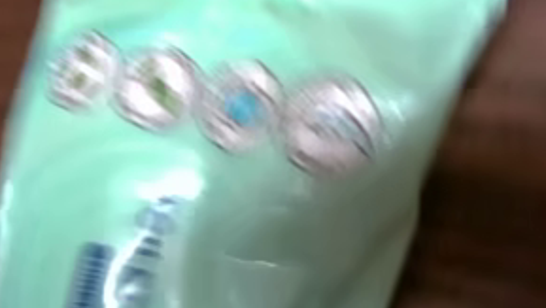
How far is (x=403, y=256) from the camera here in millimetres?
103

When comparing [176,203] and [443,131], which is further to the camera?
[443,131]

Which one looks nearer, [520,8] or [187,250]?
[187,250]

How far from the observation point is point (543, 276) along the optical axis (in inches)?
3.78

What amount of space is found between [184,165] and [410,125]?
0.111 ft

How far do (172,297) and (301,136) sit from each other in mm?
29

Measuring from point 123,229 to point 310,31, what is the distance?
0.041 m

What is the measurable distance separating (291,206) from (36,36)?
0.353 ft

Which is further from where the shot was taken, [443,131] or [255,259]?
[443,131]

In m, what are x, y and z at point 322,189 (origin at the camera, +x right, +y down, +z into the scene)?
(0.007, 0.005, 0.087)

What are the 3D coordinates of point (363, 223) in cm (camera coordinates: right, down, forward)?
(1.3, 1.0, 9.1)

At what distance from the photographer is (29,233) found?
0.100m

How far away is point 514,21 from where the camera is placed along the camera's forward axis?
4.14 inches

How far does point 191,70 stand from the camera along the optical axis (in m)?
0.093

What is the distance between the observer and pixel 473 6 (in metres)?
0.104

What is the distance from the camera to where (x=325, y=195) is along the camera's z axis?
88 mm

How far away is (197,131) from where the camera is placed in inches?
3.53

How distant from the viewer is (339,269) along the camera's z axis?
0.297 ft

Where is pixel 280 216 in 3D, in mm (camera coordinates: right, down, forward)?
(1, 9, 87)

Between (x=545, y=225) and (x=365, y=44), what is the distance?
39mm
